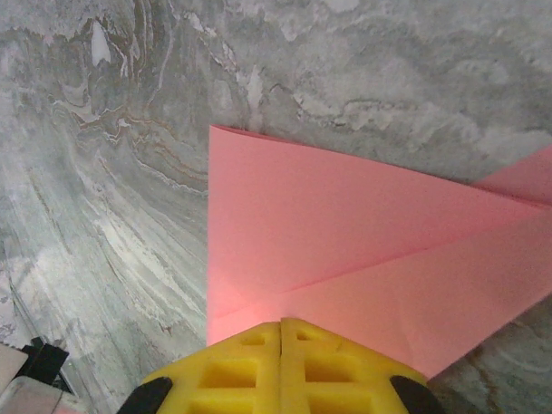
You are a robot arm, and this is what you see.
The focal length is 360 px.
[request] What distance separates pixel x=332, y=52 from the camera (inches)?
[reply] 2.8 inches.
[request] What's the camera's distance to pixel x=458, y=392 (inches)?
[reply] 2.5 inches.
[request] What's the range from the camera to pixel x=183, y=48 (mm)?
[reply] 107 millimetres.
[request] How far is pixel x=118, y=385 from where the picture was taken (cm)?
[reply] 23.2 centimetres.
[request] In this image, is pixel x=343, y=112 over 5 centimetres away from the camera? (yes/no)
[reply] Yes.
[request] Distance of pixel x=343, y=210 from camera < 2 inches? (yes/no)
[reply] No.
